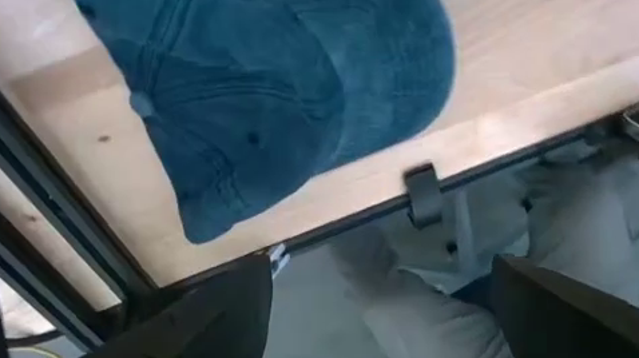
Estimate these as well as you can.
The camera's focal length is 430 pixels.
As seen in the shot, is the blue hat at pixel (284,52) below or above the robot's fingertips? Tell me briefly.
In the shot, the blue hat at pixel (284,52) is above the robot's fingertips.
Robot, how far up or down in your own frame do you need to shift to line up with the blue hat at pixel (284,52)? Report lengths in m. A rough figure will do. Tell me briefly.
Estimate: 0.05m up.
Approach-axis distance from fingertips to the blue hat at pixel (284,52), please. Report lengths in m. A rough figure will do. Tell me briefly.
0.14m.
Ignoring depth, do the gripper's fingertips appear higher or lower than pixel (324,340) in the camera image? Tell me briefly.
In the camera image, the gripper's fingertips appear higher than pixel (324,340).
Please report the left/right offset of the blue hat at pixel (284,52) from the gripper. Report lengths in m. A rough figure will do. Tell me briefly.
From here, 0.04m left.
